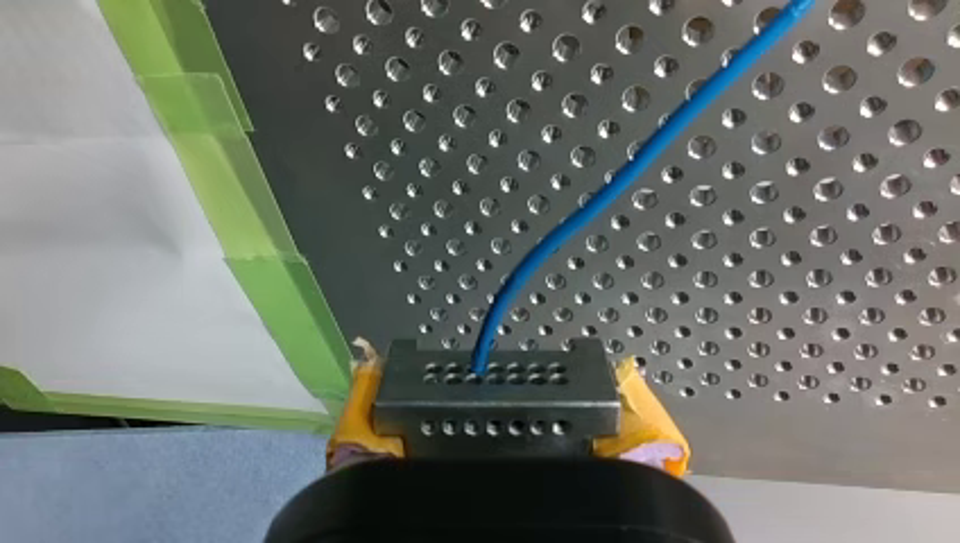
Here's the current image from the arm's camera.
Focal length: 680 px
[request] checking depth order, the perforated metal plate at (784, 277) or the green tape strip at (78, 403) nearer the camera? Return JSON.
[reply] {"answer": "perforated metal plate"}
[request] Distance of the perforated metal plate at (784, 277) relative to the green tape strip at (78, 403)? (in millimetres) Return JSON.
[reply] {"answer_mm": 485}
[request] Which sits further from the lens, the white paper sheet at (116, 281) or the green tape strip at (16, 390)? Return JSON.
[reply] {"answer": "green tape strip"}
